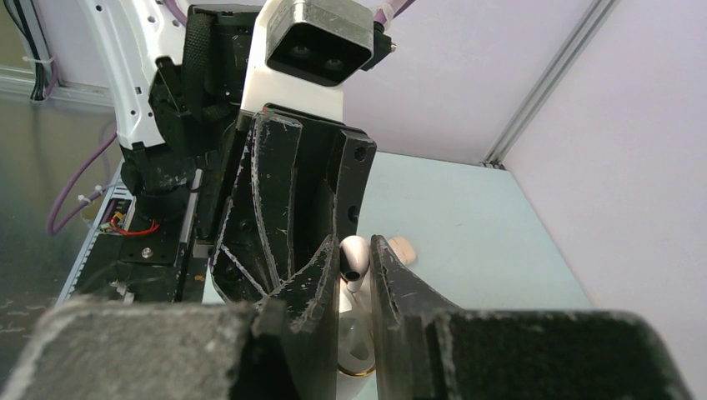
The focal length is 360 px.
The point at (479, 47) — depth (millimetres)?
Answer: Around 770 millimetres
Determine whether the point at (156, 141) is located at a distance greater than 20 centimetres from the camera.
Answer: Yes
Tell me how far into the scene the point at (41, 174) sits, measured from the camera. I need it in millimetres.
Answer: Around 545 millimetres
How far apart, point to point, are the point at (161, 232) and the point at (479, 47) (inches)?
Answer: Around 28 inches
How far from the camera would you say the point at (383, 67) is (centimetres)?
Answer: Around 78 centimetres
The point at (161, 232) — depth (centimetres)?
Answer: Around 53 centimetres
